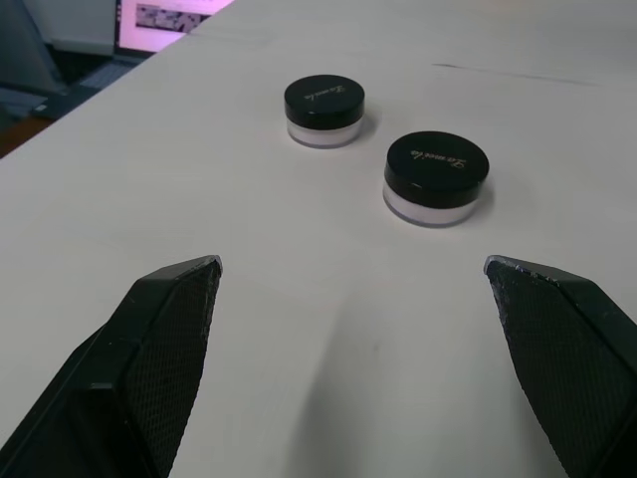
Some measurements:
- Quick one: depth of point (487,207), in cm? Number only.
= 21.3
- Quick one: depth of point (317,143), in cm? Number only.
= 25.6
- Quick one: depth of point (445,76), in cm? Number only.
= 32.3
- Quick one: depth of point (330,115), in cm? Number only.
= 24.3
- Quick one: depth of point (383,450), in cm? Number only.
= 13.1
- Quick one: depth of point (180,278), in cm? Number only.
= 7.7
